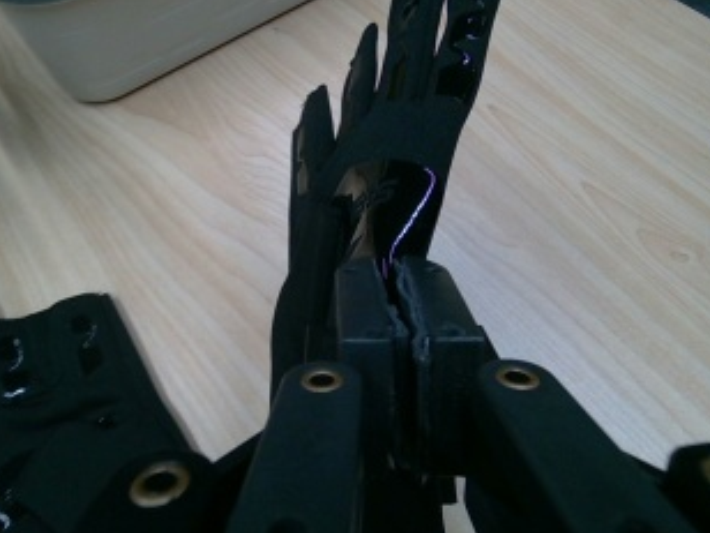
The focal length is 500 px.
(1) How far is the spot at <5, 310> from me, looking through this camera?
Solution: roughly 24.7 cm
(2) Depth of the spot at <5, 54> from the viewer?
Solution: roughly 33.6 cm
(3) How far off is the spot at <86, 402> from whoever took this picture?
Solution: roughly 21.4 cm
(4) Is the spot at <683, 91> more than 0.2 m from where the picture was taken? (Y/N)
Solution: Y
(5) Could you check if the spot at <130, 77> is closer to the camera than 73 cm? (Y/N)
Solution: Y
